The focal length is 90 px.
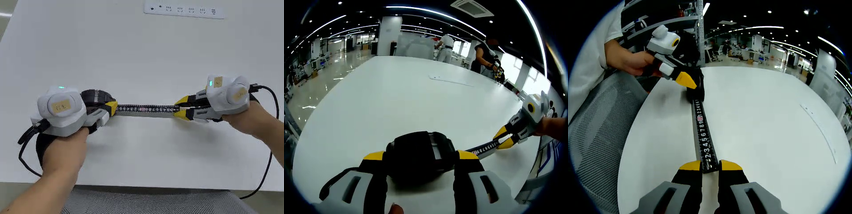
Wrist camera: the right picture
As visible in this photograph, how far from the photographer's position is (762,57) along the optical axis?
3713 millimetres

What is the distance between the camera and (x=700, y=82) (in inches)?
9.36

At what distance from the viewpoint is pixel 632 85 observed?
25.3 cm

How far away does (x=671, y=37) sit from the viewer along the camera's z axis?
0.16m

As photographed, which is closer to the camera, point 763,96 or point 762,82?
point 763,96

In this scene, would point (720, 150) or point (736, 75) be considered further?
point (736, 75)

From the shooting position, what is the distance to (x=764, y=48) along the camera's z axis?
385.1 centimetres

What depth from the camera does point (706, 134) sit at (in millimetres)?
152

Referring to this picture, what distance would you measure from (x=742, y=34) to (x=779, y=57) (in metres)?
2.52

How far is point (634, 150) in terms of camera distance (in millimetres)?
140

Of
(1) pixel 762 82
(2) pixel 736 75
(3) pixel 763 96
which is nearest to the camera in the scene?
(3) pixel 763 96

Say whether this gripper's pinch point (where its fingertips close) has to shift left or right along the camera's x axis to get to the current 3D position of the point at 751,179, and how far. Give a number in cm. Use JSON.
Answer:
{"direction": "right", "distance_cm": 5.6}

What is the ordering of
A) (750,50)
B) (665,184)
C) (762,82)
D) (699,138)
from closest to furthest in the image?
(665,184) < (699,138) < (762,82) < (750,50)

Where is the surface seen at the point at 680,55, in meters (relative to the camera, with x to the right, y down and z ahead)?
(-0.362, -0.671, 0.921)

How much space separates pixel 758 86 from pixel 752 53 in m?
4.80

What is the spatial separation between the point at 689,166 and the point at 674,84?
1.214 feet

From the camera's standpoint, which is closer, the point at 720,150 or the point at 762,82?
the point at 720,150

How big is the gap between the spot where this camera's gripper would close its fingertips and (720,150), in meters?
0.03

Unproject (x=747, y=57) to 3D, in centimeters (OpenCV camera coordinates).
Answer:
(183.6, -279.3, 392.2)

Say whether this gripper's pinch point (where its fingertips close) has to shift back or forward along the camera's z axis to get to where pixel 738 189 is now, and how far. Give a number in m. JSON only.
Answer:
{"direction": "back", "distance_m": 0.078}

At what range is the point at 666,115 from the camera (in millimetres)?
229

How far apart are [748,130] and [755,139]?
0.03 m

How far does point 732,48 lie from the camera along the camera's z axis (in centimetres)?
422.2

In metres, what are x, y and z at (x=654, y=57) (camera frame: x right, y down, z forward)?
(-0.141, -0.136, 0.170)

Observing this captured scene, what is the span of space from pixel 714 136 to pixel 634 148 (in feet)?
0.60

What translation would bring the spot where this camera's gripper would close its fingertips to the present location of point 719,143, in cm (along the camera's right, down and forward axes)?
(1.0, -0.5, 3.9)

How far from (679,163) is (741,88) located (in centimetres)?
30.5
